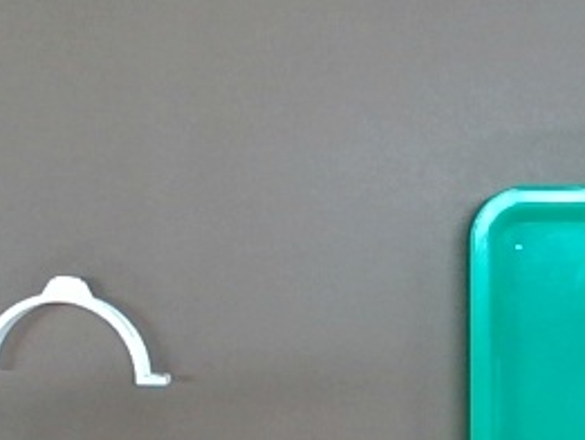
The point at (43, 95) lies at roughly 64.2 cm from the camera.
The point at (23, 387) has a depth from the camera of 63.4 cm.
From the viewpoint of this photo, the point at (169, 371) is 62.5 cm away.
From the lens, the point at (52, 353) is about 63.4 cm away.
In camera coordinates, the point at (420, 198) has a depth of 61.6 cm.
